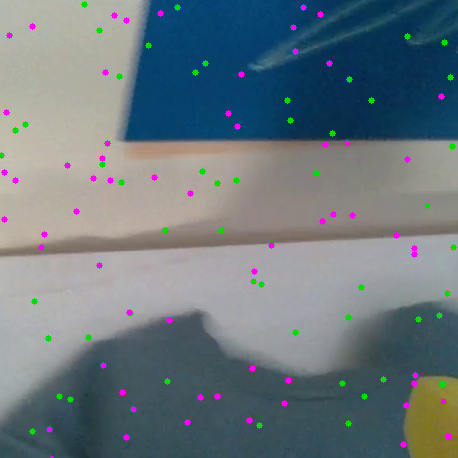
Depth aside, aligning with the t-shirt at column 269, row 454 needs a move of 6.1 cm to the right and 19.3 cm down.
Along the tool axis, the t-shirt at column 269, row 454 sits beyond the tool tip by 15.0 cm.
